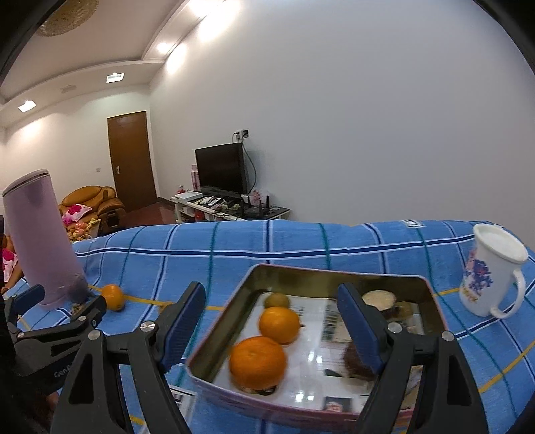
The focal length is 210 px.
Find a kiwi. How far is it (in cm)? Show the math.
Location: (277, 299)
Edges: (264, 300), (289, 300)
Size in pixels = 289 − 264 = 25 px
Actual size ≈ 2.6 cm
Distance = focal length × actual size ÷ size in pixels = 210 × 2.6 ÷ 25 = 21.8 cm
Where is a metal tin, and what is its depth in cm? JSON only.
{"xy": [431, 302], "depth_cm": 14.8}
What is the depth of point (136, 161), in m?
3.461
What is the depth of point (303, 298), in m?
0.236
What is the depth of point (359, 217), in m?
1.231
